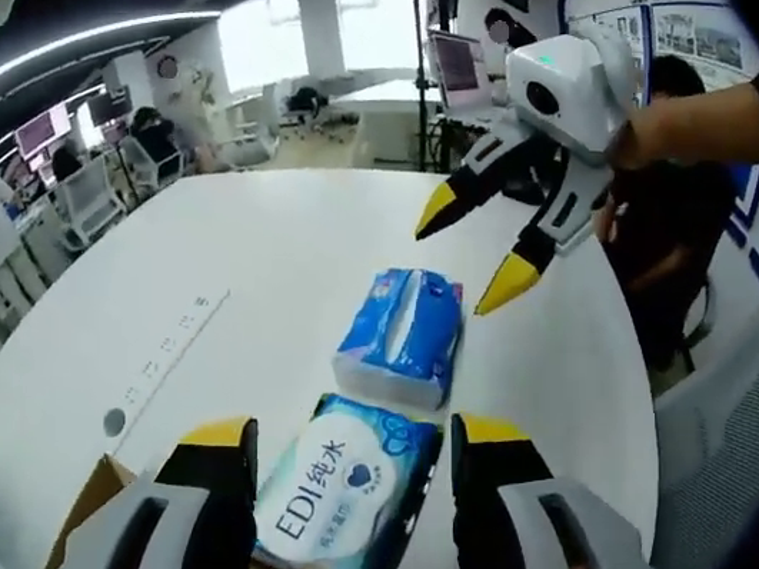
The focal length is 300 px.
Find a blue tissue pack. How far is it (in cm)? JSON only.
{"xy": [396, 352], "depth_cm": 24.2}
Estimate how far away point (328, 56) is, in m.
3.71
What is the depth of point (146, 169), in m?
2.27
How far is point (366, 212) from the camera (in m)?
0.53
